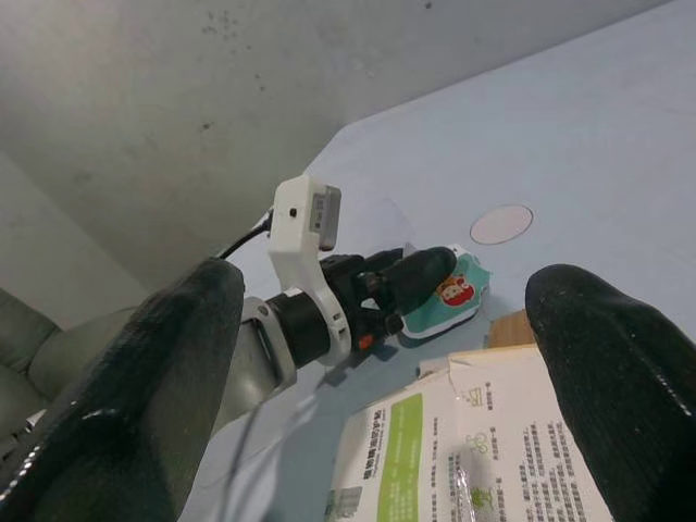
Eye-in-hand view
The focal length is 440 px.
What distance separates the surface at (140, 388) from the surface at (502, 148)?
[a] 0.84 meters
[b] 0.45 meters
[c] 0.24 meters
b
Estimate the true distance between the surface at (645, 240) and the surface at (278, 245).
[a] 0.15 meters
[b] 0.22 meters
b
Which would the camera see as farther away: the surface at (278, 245) or the surface at (502, 148)?
[a] the surface at (502, 148)
[b] the surface at (278, 245)
a
Identify the one closer to the camera: the surface at (371, 480) or the surface at (374, 337).
[a] the surface at (374, 337)
[b] the surface at (371, 480)
b
